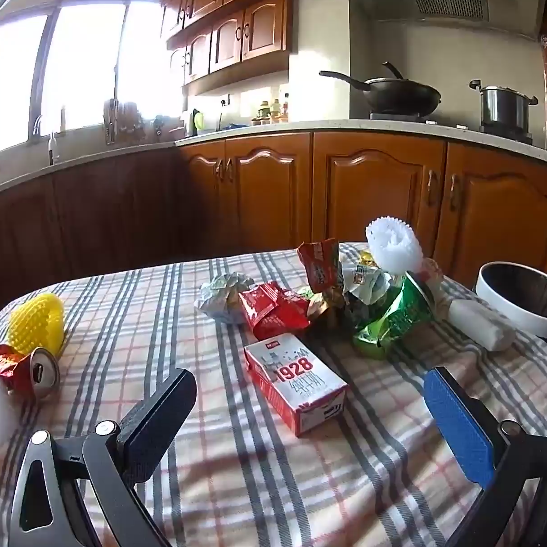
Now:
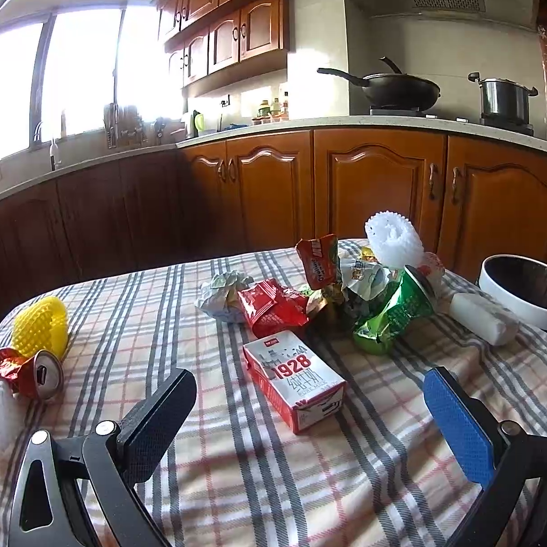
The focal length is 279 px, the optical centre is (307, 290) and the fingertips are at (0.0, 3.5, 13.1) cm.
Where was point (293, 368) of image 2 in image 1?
[294, 371]
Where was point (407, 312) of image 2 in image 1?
[408, 317]
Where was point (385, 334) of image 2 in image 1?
[385, 338]
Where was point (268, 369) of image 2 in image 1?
[270, 371]
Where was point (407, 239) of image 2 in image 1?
[408, 245]
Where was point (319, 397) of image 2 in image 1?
[322, 400]
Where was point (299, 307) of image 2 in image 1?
[301, 309]
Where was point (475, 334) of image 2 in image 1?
[473, 340]
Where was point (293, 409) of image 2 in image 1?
[296, 412]
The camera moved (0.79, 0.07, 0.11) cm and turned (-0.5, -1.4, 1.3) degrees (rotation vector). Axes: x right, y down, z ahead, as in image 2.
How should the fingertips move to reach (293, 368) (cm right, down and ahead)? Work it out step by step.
Match in image 1: (294, 371)
Lens distortion: small
Corrected for the turn = (294, 371) rotated by (0.5, 1.4, -1.3) degrees = (303, 369)
Disparity in x = 303 - 293 = 10 px
Pixels from centre = 303 - 307 = -4 px
Depth = (focal length * move right - pixels from centre * move ahead) / disparity = (279 * 0.79 - (-4) * 0.11) / 10 = (220.41 - (-0.44)) / 10 = 220.85 / 10 = 22.1 cm
Right of the camera: about -1.2 cm
Down from the camera: about 6.3 cm
Offset = (right, down, depth) - fingertips = (-1.2, 6.3, 22.1) - (0.0, 3.5, 13.1) = (-1.2, 2.8, 9.0) cm
Is that point where the fingertips would close? no
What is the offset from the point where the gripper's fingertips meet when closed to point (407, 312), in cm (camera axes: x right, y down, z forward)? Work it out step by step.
Match in image 1: (408, 317)
Lens distortion: small
Corrected for the turn = (408, 317) rotated by (0.5, 1.4, -1.3) degrees = (416, 312)
Disparity in x = 416 - 407 = 9 px, too small to triangulate
Depth by eye: about 22.4 cm
Right of the camera: about 8.5 cm
Down from the camera: about 1.9 cm
Offset = (right, down, depth) - fingertips = (8.5, 1.9, 22.4) - (0.0, 3.5, 13.1) = (8.5, -1.6, 9.3) cm
Is that point where the fingertips would close? no
